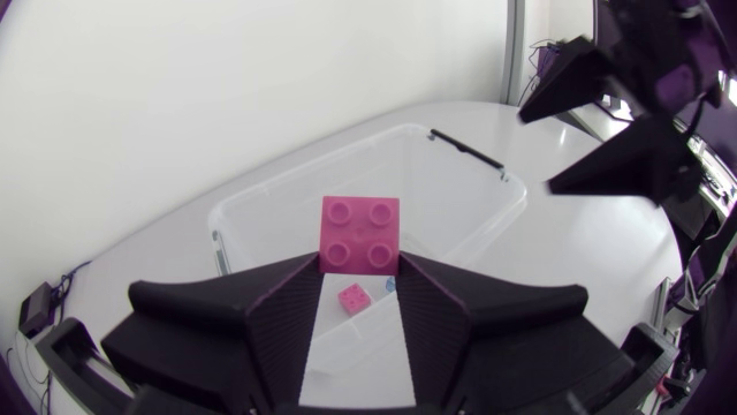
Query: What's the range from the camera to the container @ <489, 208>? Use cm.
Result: 27.3 cm
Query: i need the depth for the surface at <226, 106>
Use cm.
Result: 51.6 cm
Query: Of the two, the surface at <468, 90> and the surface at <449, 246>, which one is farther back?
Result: the surface at <468, 90>
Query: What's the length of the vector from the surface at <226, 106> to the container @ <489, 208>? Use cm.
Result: 55.0 cm
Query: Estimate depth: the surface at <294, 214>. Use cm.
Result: 29.6 cm
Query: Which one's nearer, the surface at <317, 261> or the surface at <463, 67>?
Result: the surface at <317, 261>
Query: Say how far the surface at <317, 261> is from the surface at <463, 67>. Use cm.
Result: 109.6 cm
